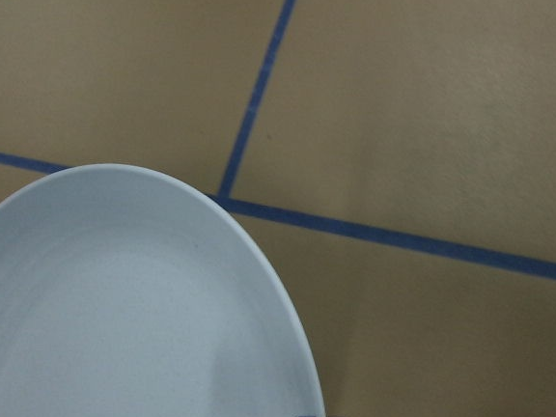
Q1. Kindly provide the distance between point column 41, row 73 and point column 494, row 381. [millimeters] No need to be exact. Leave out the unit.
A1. 441

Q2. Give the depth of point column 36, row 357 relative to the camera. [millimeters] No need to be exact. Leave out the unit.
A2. 227

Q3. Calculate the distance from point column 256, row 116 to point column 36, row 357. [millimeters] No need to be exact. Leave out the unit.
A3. 214

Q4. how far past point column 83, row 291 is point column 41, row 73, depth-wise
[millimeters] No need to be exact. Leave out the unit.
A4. 194

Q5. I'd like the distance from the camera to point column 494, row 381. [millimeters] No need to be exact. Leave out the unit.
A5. 241

